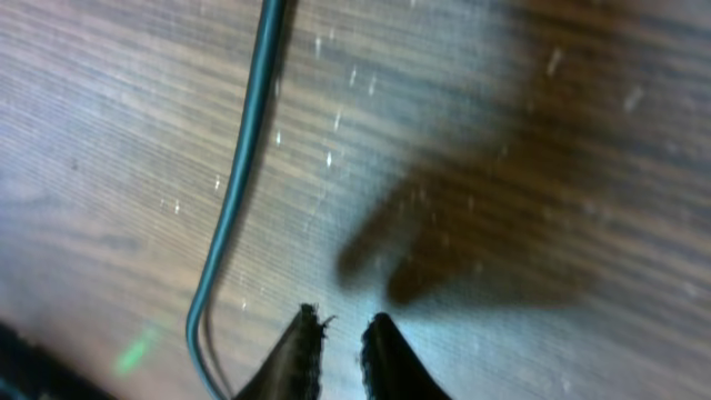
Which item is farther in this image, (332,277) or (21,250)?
(21,250)

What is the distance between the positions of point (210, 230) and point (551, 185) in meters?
0.103

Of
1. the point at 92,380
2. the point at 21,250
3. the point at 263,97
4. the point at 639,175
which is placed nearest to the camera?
the point at 639,175

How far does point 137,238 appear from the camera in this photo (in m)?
0.144

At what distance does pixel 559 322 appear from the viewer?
8.5 cm

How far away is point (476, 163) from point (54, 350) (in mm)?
347

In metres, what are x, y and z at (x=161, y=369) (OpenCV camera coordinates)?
(-0.109, 0.098, 0.205)

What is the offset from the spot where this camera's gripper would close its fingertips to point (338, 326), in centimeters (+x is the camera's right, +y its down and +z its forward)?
(-0.5, 0.8, 2.5)

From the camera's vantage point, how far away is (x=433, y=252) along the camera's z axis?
0.293ft

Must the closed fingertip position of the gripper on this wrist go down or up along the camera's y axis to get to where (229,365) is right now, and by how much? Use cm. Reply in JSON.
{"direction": "down", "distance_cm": 4.4}

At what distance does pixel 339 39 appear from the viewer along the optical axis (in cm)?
7.3

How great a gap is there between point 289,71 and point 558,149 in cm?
5.7

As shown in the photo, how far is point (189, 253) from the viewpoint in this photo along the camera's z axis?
0.442 ft

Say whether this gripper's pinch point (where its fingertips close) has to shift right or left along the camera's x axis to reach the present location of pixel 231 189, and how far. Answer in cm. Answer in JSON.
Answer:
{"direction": "left", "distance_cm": 3.4}

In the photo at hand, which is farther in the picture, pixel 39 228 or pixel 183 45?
pixel 39 228

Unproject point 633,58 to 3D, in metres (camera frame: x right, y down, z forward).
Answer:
(0.044, -0.022, 0.056)

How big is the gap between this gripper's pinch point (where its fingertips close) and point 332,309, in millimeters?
23

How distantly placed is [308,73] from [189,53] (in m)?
0.034

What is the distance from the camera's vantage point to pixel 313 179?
9.4 centimetres

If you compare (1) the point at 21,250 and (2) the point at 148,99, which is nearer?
(2) the point at 148,99

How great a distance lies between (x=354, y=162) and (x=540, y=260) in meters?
0.047

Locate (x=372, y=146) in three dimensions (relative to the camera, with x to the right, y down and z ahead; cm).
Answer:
(0.5, -1.2, 8.2)

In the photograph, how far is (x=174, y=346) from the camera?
0.182 meters

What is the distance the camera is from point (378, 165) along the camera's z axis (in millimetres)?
84

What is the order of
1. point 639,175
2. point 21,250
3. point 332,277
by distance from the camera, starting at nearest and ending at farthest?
point 639,175, point 332,277, point 21,250

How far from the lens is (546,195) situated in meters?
0.071

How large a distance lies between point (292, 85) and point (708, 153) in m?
0.077
